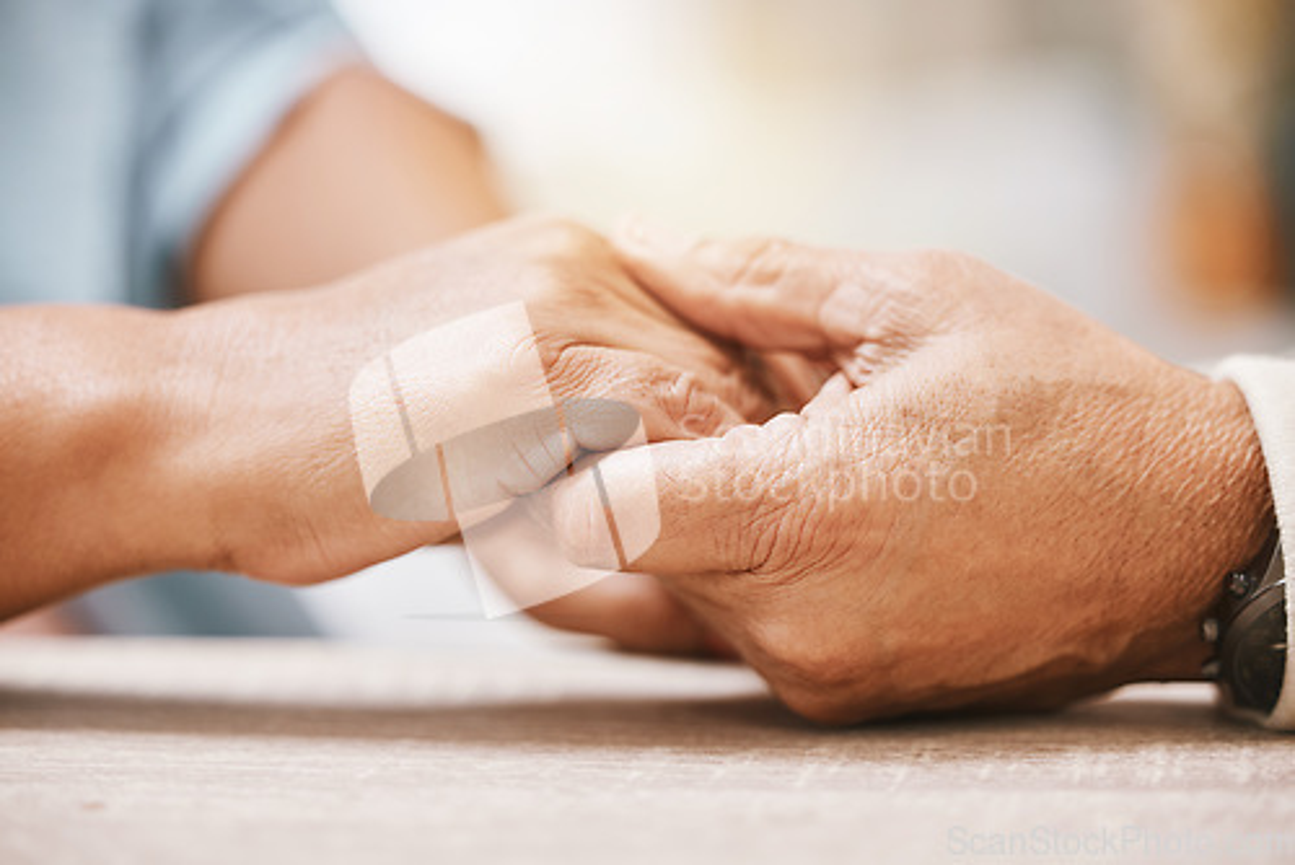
Along the camera's viewing axis, the dark wristwatch is 36 centimeters out.
